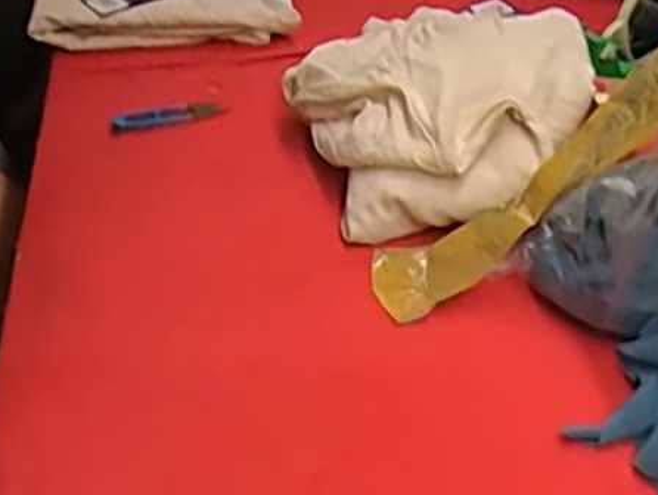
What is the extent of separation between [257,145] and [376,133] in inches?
5.25

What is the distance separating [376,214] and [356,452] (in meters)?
0.197

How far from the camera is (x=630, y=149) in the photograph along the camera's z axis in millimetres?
562

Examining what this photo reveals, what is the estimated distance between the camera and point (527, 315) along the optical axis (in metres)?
0.601

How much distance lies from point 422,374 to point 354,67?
0.273 m

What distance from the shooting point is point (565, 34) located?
2.407ft

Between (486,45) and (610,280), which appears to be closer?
(610,280)

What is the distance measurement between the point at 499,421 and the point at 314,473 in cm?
11.6

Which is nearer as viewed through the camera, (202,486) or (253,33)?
(202,486)

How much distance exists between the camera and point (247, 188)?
71.9 cm

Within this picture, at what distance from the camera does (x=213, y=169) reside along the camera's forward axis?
0.742 meters

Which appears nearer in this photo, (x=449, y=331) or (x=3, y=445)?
(x=3, y=445)

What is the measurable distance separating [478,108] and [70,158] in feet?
1.056

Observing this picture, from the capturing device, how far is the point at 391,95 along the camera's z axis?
0.684 meters

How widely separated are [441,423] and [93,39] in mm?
548

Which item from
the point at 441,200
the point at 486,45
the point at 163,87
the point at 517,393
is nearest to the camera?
the point at 517,393

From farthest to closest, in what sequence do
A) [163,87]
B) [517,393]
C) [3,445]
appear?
[163,87] → [517,393] → [3,445]

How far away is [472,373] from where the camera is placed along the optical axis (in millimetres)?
571

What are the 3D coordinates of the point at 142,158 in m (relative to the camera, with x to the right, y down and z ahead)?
(-0.157, -0.074, 0.746)

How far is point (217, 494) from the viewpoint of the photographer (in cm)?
51.5

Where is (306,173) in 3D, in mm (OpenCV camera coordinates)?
(-19, -60, 738)

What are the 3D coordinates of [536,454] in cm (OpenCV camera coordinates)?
(12.1, 12.1, 53.4)

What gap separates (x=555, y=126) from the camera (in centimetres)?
65.9
